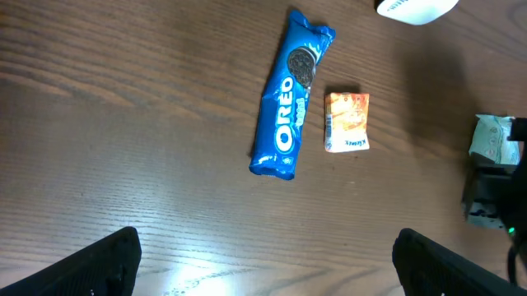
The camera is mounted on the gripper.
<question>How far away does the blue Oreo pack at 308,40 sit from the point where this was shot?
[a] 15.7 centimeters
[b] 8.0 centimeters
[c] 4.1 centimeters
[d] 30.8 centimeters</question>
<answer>d</answer>
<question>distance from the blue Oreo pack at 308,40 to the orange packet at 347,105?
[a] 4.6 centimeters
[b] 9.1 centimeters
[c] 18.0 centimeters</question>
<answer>b</answer>
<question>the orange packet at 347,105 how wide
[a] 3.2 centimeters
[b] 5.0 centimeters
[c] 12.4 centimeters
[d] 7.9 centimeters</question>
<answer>b</answer>
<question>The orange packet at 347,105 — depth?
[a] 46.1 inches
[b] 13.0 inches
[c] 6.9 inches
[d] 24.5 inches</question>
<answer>b</answer>
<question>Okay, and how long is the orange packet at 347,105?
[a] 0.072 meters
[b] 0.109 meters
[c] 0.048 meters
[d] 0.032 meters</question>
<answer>a</answer>
